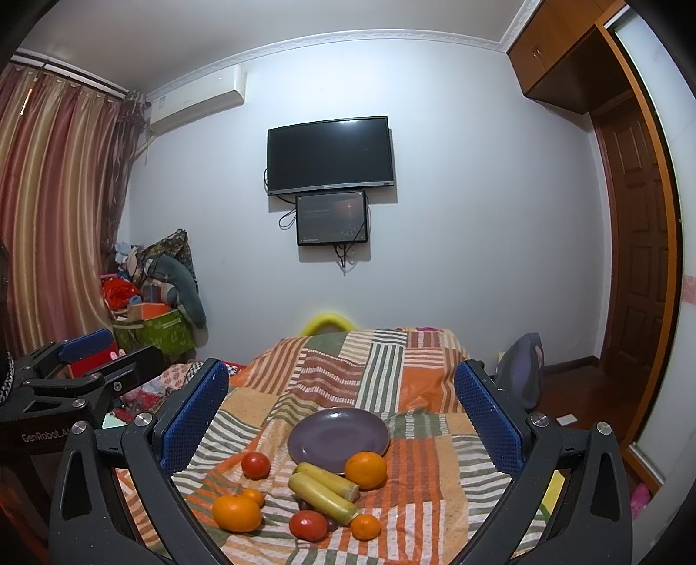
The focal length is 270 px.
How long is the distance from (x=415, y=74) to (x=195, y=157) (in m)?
1.630

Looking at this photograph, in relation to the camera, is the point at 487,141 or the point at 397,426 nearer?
the point at 397,426

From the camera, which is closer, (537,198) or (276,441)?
(276,441)

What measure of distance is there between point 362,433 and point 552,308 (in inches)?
66.65

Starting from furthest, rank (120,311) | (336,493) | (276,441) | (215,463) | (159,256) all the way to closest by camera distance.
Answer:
(159,256), (120,311), (276,441), (215,463), (336,493)

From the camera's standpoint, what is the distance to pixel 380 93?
136.0 centimetres

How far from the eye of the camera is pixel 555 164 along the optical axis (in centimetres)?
125.9

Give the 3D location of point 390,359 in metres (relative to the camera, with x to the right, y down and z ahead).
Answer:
(0.148, 0.208, 0.764)

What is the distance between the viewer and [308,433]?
483mm

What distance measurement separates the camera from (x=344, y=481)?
0.319m

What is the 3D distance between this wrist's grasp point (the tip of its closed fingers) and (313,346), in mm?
691

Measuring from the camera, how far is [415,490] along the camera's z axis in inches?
12.46

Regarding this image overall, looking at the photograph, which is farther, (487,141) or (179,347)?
(179,347)

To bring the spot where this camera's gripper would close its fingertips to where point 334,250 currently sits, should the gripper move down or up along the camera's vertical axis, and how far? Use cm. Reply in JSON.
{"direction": "up", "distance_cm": 25.7}

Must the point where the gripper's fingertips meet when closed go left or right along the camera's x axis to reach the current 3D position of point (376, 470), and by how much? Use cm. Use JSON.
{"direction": "right", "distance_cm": 5.2}

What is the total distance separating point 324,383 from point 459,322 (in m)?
1.138

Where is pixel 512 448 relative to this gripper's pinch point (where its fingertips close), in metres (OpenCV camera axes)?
(0.055, 0.016, -0.067)

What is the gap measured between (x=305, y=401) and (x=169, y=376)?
81.5 cm

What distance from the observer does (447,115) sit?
52.35 inches

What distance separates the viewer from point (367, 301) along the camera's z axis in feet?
5.122

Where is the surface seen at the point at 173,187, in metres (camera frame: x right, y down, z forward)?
(-1.232, -0.746, 1.611)

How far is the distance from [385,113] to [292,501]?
1.792 meters

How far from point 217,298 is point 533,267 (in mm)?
2093

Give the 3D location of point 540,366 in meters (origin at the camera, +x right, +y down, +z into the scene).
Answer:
(1.158, 0.452, 1.190)

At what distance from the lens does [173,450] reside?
2.52 inches

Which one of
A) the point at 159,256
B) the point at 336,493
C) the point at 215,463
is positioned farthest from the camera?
the point at 159,256

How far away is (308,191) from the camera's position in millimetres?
1455
